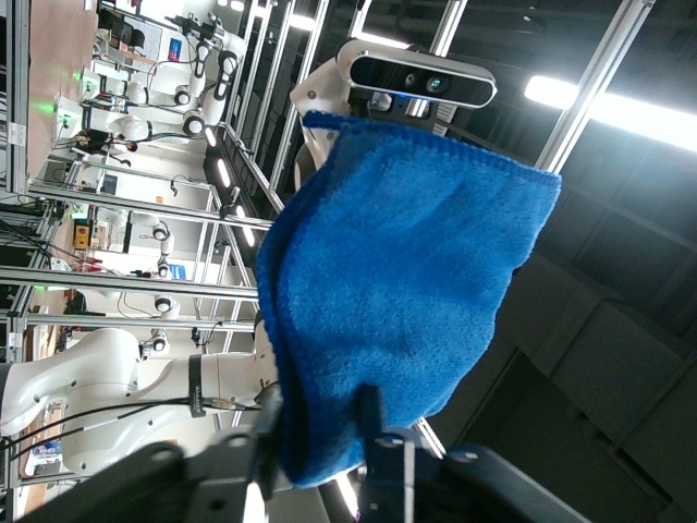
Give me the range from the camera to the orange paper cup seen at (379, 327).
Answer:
not found
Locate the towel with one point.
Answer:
(403, 293)
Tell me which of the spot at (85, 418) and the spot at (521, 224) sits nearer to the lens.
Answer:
the spot at (521, 224)
